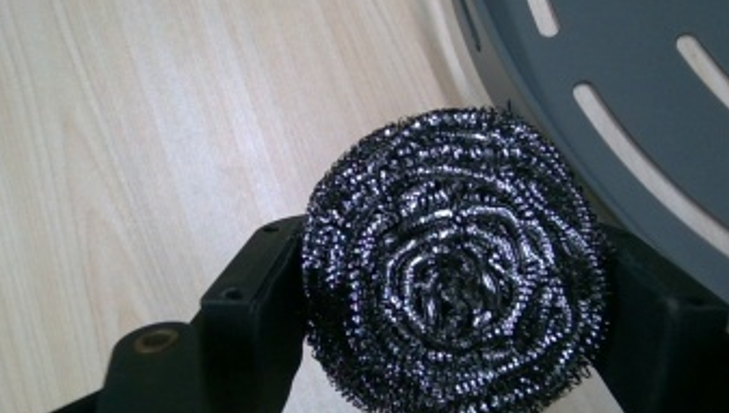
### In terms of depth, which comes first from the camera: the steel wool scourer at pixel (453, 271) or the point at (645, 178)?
steel wool scourer at pixel (453, 271)

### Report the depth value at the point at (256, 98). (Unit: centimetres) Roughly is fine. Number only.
19

